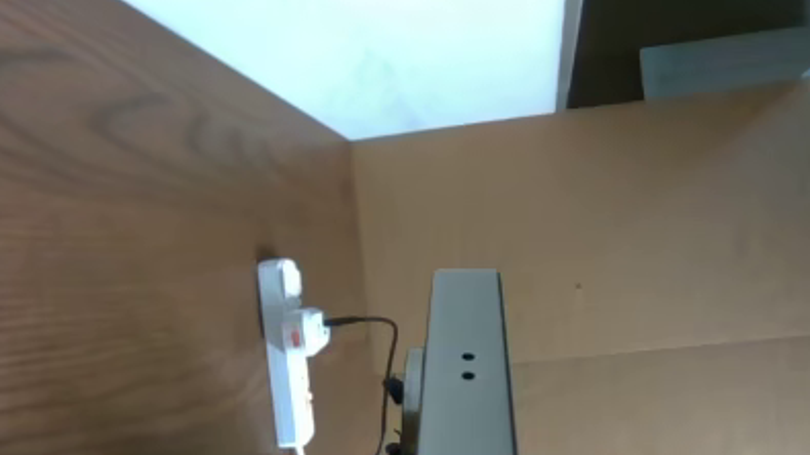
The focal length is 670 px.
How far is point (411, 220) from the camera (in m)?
1.140
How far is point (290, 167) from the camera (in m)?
0.872
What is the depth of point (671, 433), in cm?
109.1
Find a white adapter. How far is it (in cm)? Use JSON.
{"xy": [296, 335], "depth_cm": 71.9}
